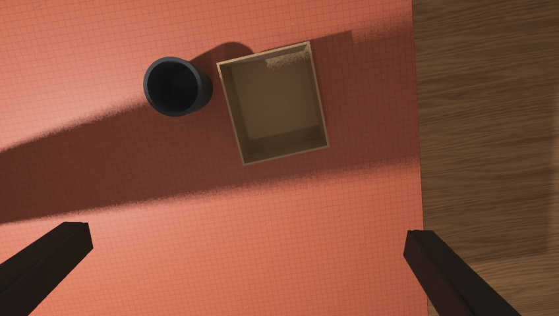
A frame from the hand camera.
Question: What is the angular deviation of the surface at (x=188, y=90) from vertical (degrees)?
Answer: 90°.

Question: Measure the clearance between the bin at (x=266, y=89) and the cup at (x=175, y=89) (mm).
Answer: 19 millimetres.

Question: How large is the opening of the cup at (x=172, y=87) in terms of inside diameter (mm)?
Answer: 56 millimetres.

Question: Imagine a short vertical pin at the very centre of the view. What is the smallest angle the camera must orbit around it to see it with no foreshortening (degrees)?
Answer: 78°.

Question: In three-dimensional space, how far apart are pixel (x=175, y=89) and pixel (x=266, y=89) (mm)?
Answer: 121 millimetres.

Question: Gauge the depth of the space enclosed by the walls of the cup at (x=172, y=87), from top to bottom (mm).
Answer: 66 millimetres.

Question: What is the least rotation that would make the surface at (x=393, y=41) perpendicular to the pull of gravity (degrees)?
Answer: 0°.

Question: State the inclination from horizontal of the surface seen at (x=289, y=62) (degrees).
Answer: 0°.

